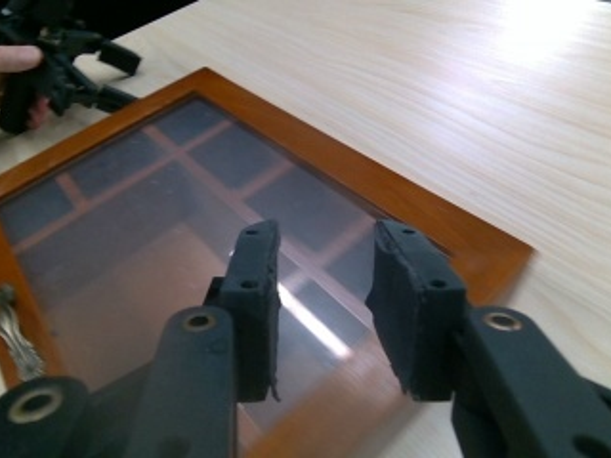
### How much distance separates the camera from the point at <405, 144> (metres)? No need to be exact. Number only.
0.32

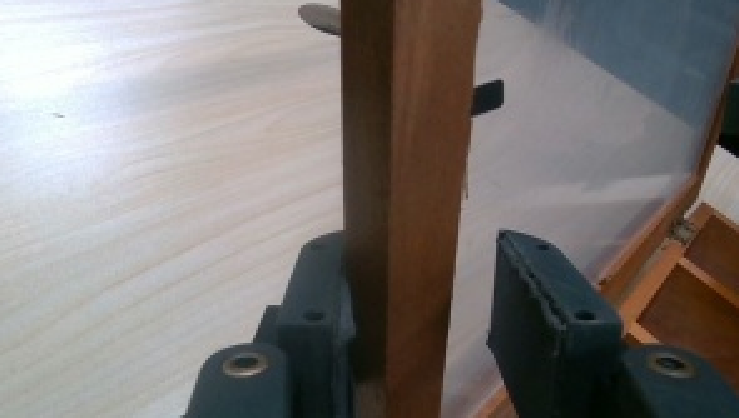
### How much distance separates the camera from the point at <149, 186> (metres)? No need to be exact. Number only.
0.24

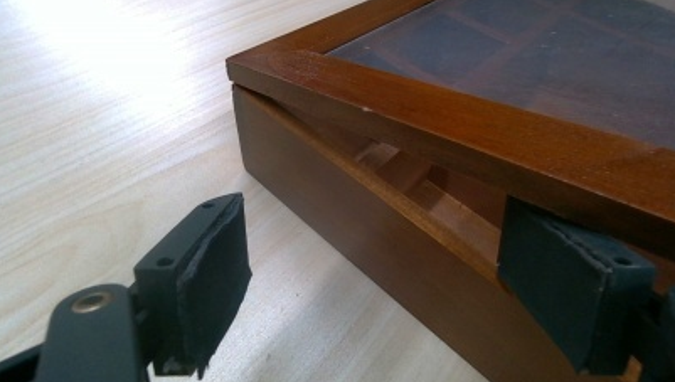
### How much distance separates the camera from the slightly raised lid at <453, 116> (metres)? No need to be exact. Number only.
0.09

